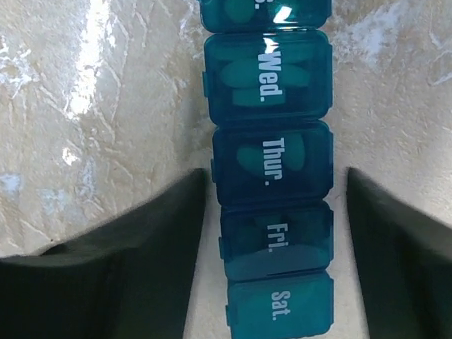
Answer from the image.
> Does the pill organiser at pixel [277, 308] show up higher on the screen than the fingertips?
no
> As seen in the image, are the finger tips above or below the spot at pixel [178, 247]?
above
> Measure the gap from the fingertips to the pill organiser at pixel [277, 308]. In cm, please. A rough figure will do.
about 5 cm
